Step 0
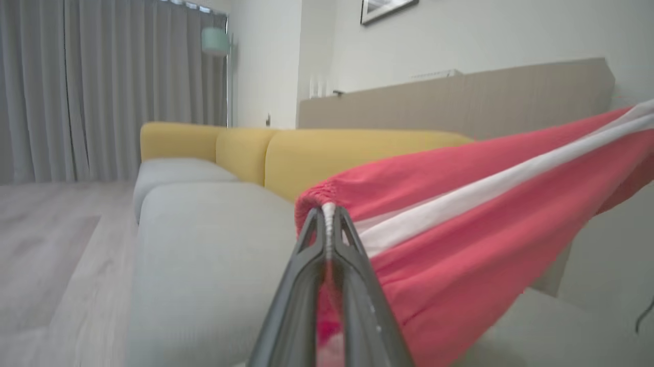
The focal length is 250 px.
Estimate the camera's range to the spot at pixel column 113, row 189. Around 232 centimeters.
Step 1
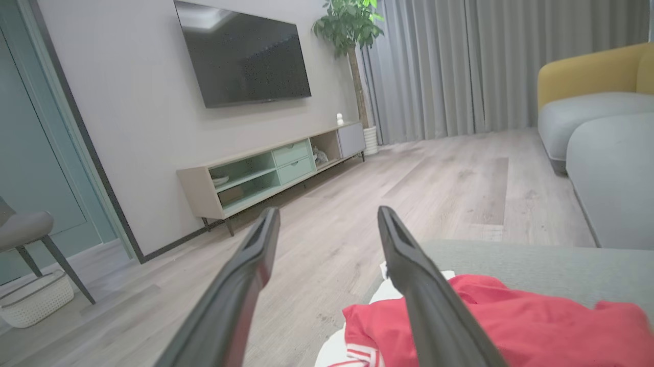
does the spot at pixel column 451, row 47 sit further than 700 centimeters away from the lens No
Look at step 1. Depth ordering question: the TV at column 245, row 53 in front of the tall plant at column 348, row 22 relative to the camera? Yes
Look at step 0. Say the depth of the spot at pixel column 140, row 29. It's roughly 258 centimeters from the lens.
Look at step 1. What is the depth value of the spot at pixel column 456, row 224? That's 118 centimeters.
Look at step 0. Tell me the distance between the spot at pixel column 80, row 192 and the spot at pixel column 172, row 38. Straight line: 192 centimeters.
